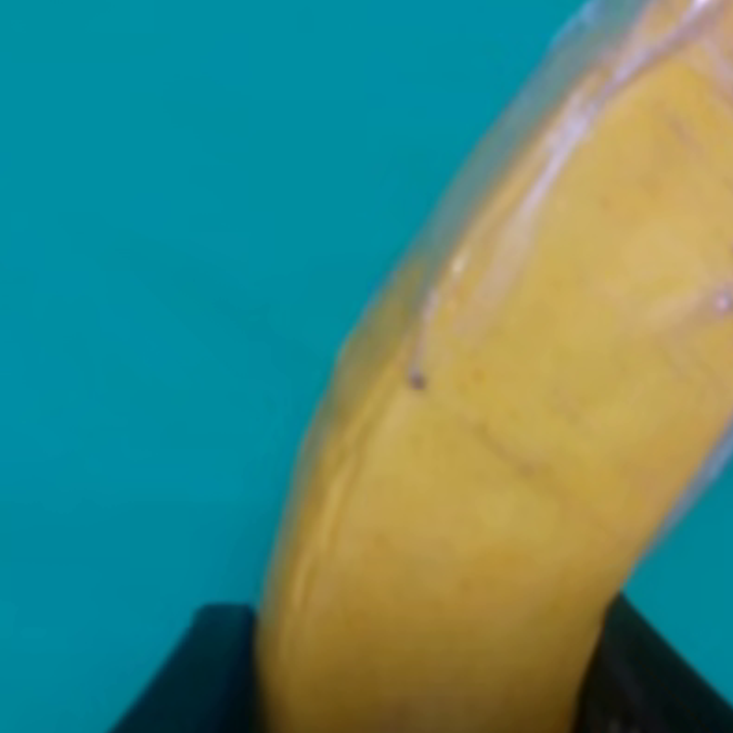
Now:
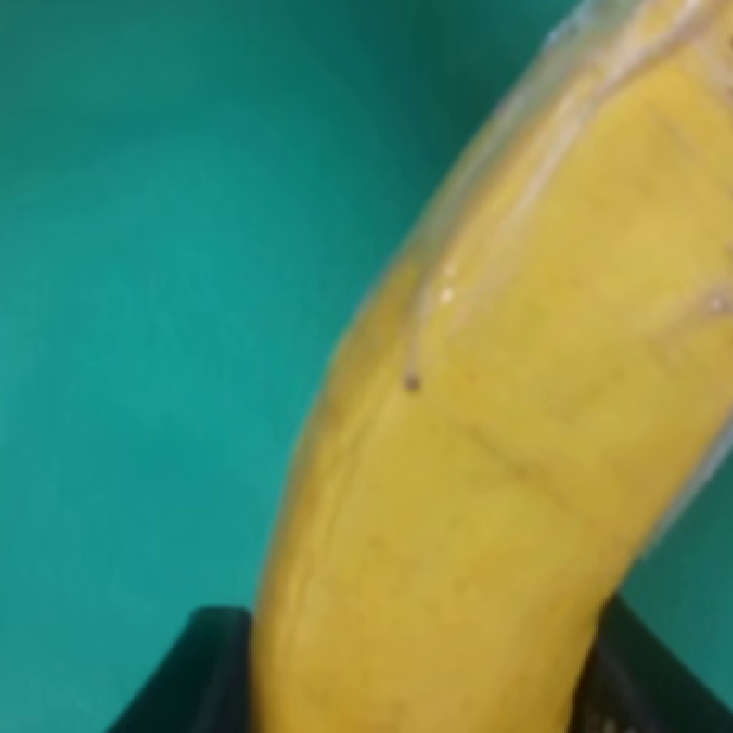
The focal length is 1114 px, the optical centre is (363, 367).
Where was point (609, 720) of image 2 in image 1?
on the gripper
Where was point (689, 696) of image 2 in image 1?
on the gripper
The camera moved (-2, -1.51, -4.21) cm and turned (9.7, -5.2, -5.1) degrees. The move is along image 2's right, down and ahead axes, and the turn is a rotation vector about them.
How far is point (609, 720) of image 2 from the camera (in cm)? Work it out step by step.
Same point in image 1: it moves with the camera, so can't triangulate
Depth by eye ~ 10.1 cm
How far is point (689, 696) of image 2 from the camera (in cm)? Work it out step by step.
Same point in image 1: it moves with the camera, so can't triangulate
Depth by eye ~ 9.3 cm
